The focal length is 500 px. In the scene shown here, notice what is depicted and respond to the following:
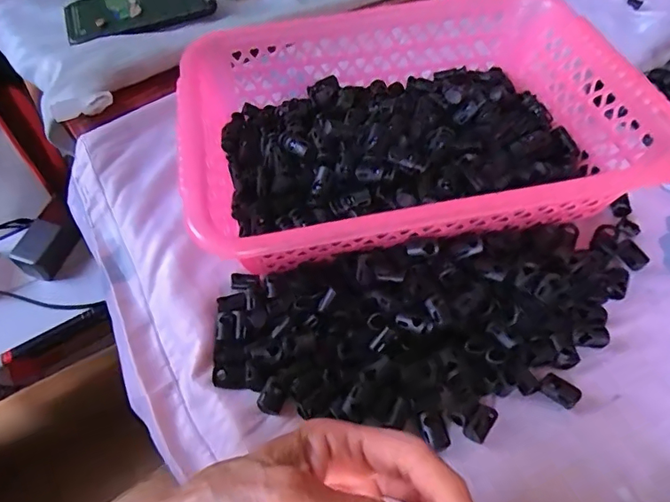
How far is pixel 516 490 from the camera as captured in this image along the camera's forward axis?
0.909ft

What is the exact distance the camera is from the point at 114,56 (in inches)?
17.71

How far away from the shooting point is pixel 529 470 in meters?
0.284

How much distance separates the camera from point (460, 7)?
1.347 ft

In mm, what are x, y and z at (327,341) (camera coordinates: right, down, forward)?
(-5, 55, 307)

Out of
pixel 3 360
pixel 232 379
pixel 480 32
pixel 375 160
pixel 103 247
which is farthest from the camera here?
pixel 3 360

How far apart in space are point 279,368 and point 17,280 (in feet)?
1.949

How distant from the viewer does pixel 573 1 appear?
0.546 meters

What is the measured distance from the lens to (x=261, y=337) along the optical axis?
314 millimetres

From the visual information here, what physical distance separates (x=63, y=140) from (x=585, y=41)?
46.2 cm

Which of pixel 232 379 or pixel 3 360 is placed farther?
pixel 3 360

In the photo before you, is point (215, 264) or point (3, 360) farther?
point (3, 360)

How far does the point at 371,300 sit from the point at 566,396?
0.118 meters

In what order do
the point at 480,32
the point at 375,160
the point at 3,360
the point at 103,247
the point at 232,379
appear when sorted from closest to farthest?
the point at 232,379 → the point at 375,160 → the point at 103,247 → the point at 480,32 → the point at 3,360

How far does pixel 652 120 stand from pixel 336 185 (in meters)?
0.203

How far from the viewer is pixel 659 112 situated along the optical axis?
335 millimetres

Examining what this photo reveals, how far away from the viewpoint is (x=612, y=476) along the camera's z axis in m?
0.283

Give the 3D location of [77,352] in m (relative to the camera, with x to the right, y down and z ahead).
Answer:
(-0.376, 0.148, 0.702)

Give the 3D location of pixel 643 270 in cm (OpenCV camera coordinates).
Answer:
(20.2, 1.2, 35.7)

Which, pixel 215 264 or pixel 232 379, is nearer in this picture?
pixel 232 379

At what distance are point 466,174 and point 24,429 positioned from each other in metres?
0.659

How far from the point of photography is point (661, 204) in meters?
0.388

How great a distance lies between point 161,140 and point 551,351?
0.333 m
